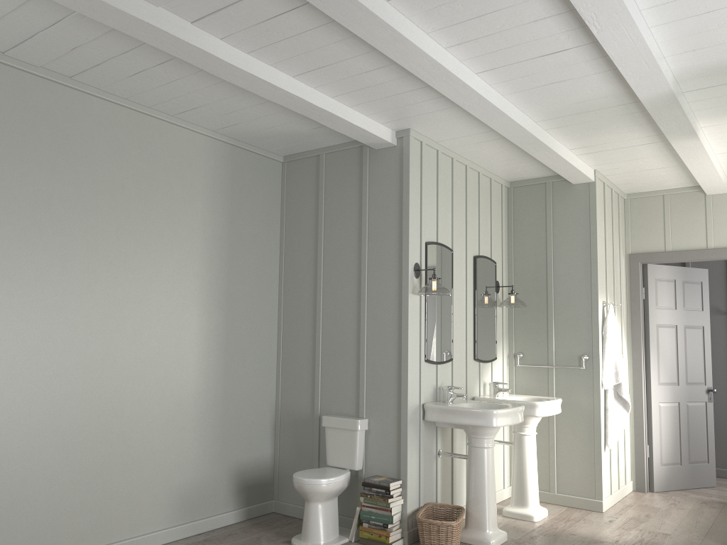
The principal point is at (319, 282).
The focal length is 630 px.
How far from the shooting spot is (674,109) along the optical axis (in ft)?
11.9

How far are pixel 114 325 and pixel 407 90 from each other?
2236mm

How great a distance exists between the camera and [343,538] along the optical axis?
13.5ft

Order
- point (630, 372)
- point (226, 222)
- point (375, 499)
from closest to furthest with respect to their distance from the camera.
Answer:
1. point (375, 499)
2. point (226, 222)
3. point (630, 372)

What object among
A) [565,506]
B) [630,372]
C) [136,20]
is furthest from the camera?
[630,372]

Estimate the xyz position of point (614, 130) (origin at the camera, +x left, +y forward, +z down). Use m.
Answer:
(-2.02, 4.29, -1.03)

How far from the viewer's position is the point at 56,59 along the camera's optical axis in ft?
11.1

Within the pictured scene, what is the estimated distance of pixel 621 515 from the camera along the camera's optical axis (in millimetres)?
4917

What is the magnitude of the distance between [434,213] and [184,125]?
1873 millimetres

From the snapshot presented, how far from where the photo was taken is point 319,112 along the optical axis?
3.80 metres

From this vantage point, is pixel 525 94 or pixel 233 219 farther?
pixel 233 219

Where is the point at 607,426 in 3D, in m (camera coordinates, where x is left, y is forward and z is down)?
(-2.35, 5.12, 1.18)

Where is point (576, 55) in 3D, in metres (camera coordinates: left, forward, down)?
(-1.31, 3.19, -1.15)

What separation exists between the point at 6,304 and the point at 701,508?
5448mm

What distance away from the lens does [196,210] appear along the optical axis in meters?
4.33

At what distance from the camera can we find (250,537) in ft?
13.7

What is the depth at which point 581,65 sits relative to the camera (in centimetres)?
330

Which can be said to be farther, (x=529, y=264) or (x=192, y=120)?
(x=529, y=264)

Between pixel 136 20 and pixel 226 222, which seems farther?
pixel 226 222

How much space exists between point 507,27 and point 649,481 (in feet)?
15.3

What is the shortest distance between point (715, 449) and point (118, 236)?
630 centimetres

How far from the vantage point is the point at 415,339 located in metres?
4.28

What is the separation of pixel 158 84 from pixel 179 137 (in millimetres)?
610
